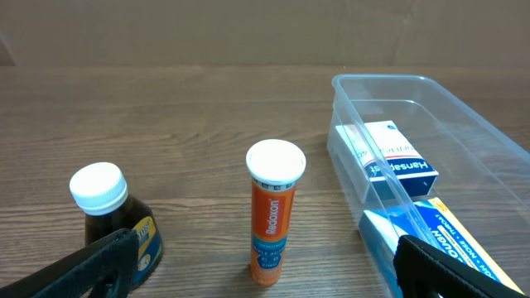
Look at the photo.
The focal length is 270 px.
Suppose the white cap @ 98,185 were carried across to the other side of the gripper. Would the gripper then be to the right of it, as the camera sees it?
no
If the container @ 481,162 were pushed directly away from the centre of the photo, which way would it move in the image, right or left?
right
